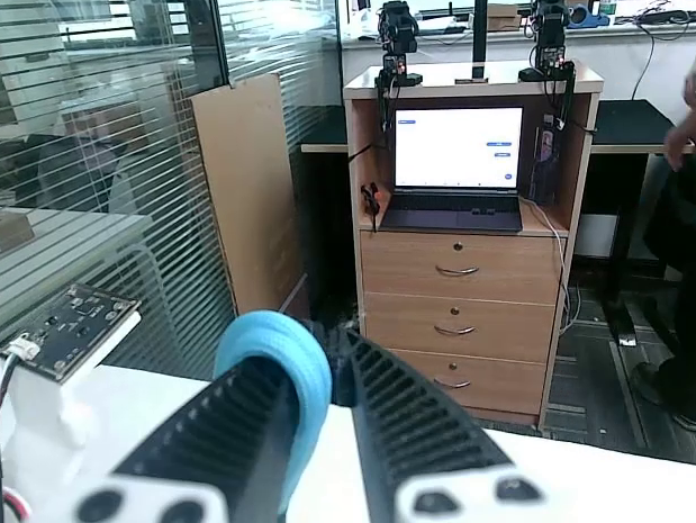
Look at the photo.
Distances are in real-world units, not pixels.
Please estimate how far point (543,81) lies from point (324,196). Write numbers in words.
One hundred four centimetres.
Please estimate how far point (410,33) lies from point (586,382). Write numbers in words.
One hundred thirty-eight centimetres.
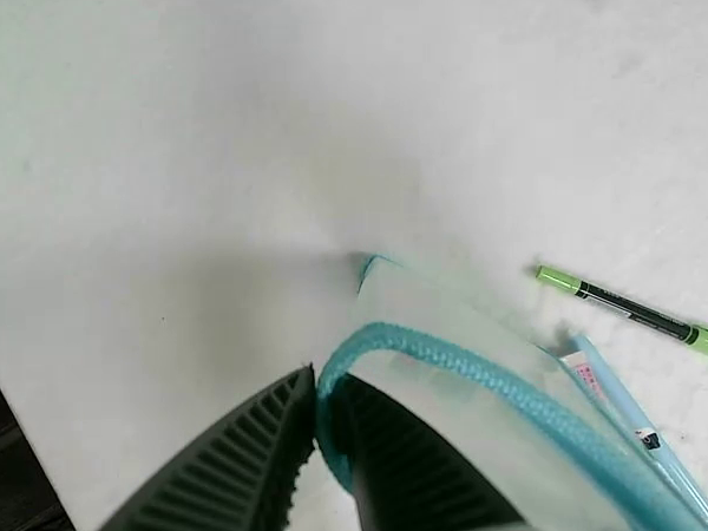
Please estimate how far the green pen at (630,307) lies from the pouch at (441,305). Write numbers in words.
Eleven centimetres.
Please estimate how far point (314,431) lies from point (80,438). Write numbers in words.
Twenty-two centimetres.
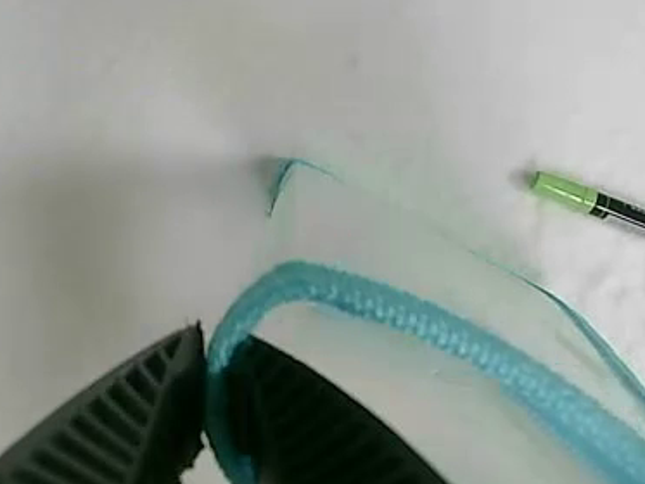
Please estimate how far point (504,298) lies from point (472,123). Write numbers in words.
Seven centimetres.
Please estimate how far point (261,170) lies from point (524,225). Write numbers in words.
Eleven centimetres.
